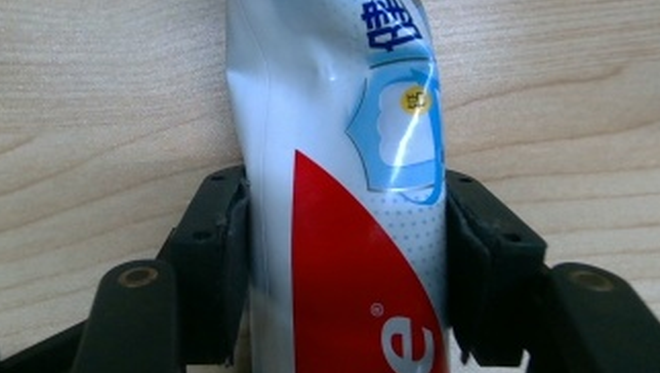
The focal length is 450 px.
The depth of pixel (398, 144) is 0.08 m.
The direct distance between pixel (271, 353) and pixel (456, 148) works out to 0.07 m.
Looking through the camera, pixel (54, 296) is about 0.10 m away.
